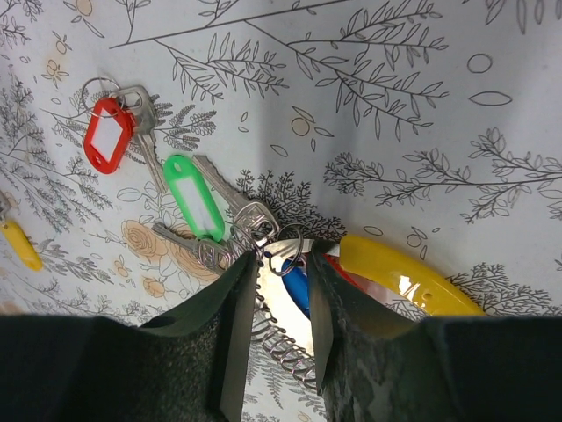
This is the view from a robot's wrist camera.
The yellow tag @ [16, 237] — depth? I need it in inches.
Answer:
10.4in
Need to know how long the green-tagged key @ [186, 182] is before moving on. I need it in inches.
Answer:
1.9in
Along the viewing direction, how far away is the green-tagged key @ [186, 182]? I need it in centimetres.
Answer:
16.9cm
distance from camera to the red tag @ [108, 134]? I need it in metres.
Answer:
0.172m
